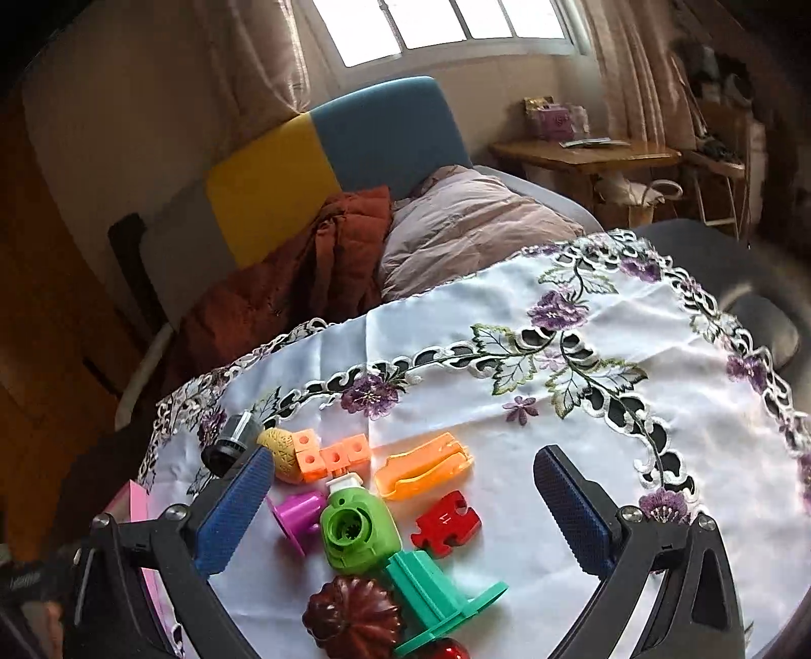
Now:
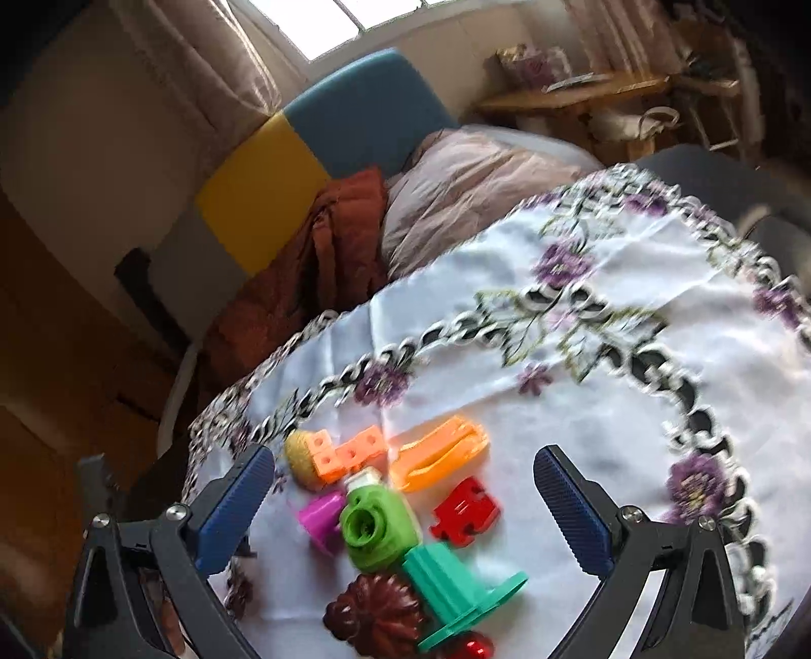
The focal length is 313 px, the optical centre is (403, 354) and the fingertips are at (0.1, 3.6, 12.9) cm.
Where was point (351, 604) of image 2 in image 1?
[331, 603]
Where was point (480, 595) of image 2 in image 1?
[462, 602]
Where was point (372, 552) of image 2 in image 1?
[353, 554]
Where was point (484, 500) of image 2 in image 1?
[469, 513]
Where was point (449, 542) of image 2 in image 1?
[430, 551]
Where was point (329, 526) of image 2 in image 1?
[305, 524]
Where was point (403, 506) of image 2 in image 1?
[387, 512]
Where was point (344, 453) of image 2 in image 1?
[329, 455]
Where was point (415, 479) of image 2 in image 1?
[401, 488]
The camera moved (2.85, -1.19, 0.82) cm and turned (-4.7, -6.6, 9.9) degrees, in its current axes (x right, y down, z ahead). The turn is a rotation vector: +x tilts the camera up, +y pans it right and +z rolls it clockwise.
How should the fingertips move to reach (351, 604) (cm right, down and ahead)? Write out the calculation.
In image 1: (331, 603)
Lens distortion: too large to triangulate
Depth ≈ 14.1 cm
Right of the camera ≈ -3.1 cm
Down from the camera ≈ 15.0 cm
Offset = (right, down, depth) - fingertips = (-3.1, 15.0, 14.1) - (0.1, 3.6, 12.9) = (-3.2, 11.4, 1.2) cm
Would closing now pinch that exact spot? no
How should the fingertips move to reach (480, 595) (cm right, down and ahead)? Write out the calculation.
In image 1: (462, 602)
Lens distortion: too large to triangulate
Depth ≈ 12.4 cm
Right of the camera ≈ 4.0 cm
Down from the camera ≈ 12.6 cm
Offset = (right, down, depth) - fingertips = (4.0, 12.6, 12.4) - (0.1, 3.6, 12.9) = (3.9, 9.0, -0.5) cm
Would closing now pinch that exact spot? no
